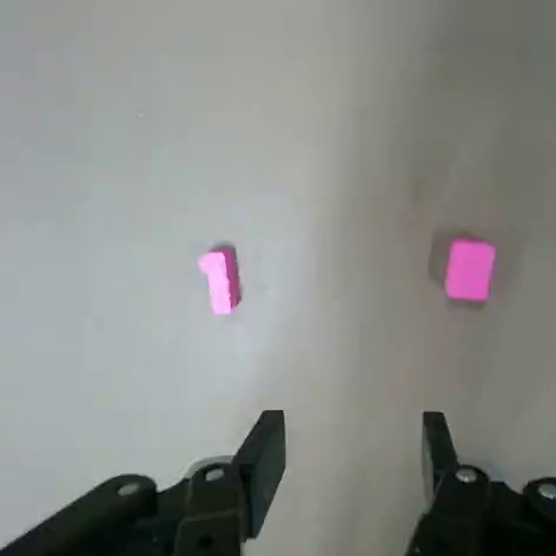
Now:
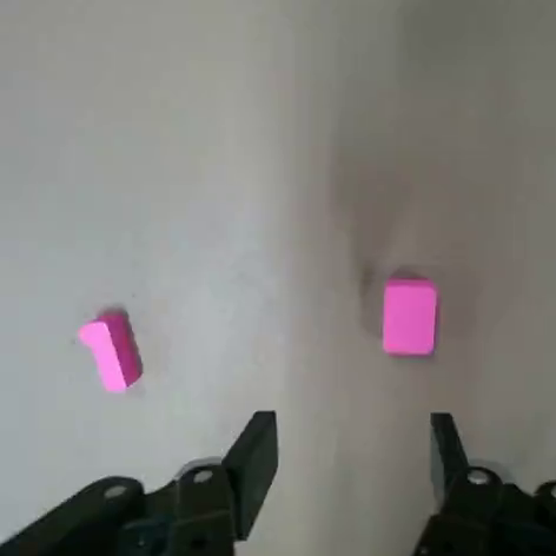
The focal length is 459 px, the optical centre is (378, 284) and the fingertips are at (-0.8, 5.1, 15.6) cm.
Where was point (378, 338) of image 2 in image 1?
[440, 285]
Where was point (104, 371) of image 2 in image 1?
[213, 294]
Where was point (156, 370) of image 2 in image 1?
[252, 299]
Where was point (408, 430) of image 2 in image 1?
[455, 378]
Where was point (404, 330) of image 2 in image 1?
[463, 280]
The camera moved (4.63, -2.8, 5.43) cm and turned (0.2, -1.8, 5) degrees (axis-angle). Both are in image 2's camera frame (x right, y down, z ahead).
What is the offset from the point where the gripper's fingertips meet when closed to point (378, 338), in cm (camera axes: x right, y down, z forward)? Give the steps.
Same point in image 1: (440, 285)
Lens distortion: small
Corrected for the turn = (440, 285) rotated by (-0.2, 1.8, -5) degrees = (455, 281)
Disparity in x = 455 − 378 = 77 px
Pixels from centre = 455 − 378 = 77 px
Depth = (focal length × move right − pixels from centre × move ahead) ÷ disparity = (459 × 4.63 − 77 × 5.43) ÷ 77 = (2125.17 − 418.11) ÷ 77 = 1707.06 ÷ 77 = 22.2 cm
Right of the camera = (x − centre x) × depth ÷ focal length = (378 − 378) × 22.2 ÷ 459 = 0.0 cm
Down from the camera = (y − centre y) × depth ÷ focal length = (338 − 284) × 22.2 ÷ 459 = 2.6 cm
Offset = (right, down, depth) − fingertips = (0.0, 2.6, 22.2) − (-0.8, 5.1, 15.6) = (0.8, -2.5, 6.6) cm
Would the fingertips close on that exact spot? no
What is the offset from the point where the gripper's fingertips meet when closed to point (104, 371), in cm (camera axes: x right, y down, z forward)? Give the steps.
Same point in image 1: (213, 294)
Lens distortion: small
Corrected for the turn = (213, 294) rotated by (-0.2, 1.8, -5) degrees = (231, 309)
Disparity in x = 231 − 104 = 127 px
Pixels from centre = 231 − 378 = -147 px
Depth = (focal length × move right − pixels from centre × move ahead) ÷ disparity = (459 × 4.63 − (-147) × 5.43) ÷ 127 = (2125.17 − (-798.21)) ÷ 127 = 2923.38 ÷ 127 = 23.0 cm
Right of the camera ≈ -13.9 cm
Down from the camera ≈ 4.4 cm
Offset = (right, down, depth) − fingertips = (-13.9, 4.4, 23.0) − (-0.8, 5.1, 15.6) = (-13.1, -0.7, 7.4) cm
Would the fingertips close on that exact spot? no
